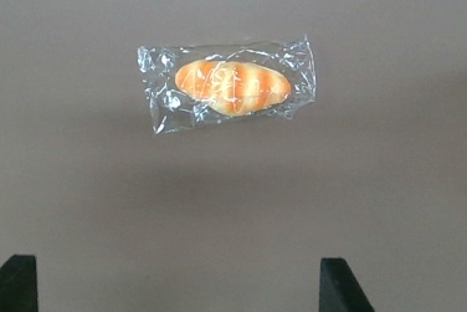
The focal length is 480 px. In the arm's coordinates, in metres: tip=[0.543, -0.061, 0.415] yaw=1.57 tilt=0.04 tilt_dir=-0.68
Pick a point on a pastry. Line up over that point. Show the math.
Pastry: pixel (229, 86)
Where the gripper would land: (208, 59)
Error right in the image: about 0.025 m
Error up in the image: about -0.032 m
Image right, in the arm's axes = (cos(yaw), sin(yaw)) = (cos(1.57), sin(1.57)) = (0.001, 1.000)
Image up, in the arm's axes = (-sin(yaw), cos(yaw)) = (-1.000, 0.001)
Move = error right * image right + error up * image up = 0.025 * (0.001, 1.000) + (-0.032) * (-1.000, 0.001) = (0.032, 0.025) m
New position = tip + move = (0.543, -0.061) + (0.032, 0.025) = (0.575, -0.036) m
Length of the move = sqrt(0.032^2 + 0.025^2) = 0.041 m
Lined up before the move (within 0.02 m)? 0.041 >= 0.02, so no
